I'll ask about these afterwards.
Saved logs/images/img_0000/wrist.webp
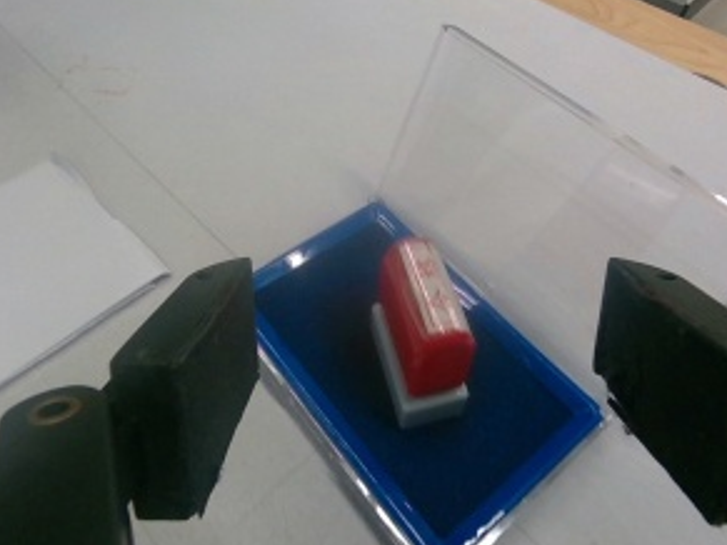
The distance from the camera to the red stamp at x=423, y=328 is 16.5 cm.
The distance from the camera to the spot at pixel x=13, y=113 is 31.3 cm.
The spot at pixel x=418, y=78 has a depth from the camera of 33.2 cm.
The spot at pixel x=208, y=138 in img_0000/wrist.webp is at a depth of 29.9 cm.
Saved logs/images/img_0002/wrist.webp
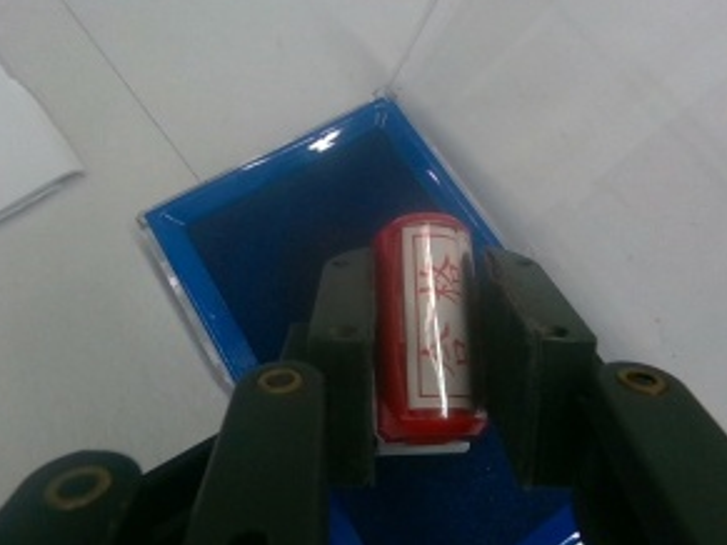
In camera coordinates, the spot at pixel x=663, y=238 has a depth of 17.5 cm.
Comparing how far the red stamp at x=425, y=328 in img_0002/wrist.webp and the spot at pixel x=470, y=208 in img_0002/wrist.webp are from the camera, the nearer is the red stamp at x=425, y=328 in img_0002/wrist.webp.
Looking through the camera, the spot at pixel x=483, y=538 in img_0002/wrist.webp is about 12.9 cm away.
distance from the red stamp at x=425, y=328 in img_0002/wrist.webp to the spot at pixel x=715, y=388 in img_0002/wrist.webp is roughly 11.6 cm
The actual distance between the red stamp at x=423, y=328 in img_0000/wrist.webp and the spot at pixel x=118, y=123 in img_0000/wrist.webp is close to 23.4 cm.
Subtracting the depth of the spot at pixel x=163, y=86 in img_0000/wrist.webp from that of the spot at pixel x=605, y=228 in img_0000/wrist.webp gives -12.5 cm.
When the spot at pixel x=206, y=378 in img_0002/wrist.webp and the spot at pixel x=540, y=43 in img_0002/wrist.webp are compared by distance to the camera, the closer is the spot at pixel x=206, y=378 in img_0002/wrist.webp.
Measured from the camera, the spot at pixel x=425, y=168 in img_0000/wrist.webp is 24.5 cm away.
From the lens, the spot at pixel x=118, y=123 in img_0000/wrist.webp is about 30.7 cm away.
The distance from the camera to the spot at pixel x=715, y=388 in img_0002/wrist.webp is 15.9 cm.
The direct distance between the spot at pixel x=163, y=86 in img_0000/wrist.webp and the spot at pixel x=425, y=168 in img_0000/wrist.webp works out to 18.1 cm.
